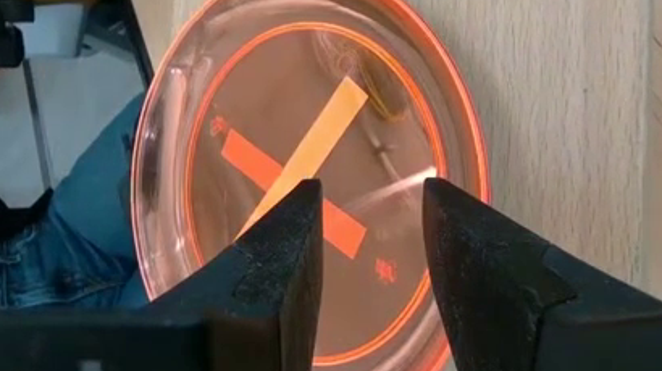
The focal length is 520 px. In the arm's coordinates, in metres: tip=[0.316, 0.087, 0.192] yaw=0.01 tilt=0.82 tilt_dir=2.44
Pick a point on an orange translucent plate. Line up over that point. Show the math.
Orange translucent plate: pixel (309, 87)
Spot straight below the gripper: (481, 192)
Offset right in the image ≈ -0.062 m
Offset up in the image ≈ 0.037 m
Image right, in the arm's axes = (cos(yaw), sin(yaw)) = (cos(0.01), sin(0.01)) = (1.000, 0.010)
Image up, in the arm's axes = (-sin(yaw), cos(yaw)) = (-0.010, 1.000)
Move = offset right × image right + offset up × image up = -0.062 × (1.000, 0.010) + 0.037 × (-0.010, 1.000) = (-0.062, 0.036) m
Goal = tip + move = (0.316, 0.087) + (-0.062, 0.036) = (0.254, 0.123) m
Length of the move = √((-0.062)² + 0.036²) = 0.072 m
Lined up already (within 0.02 m)? 0.072 ≥ 0.02, so no
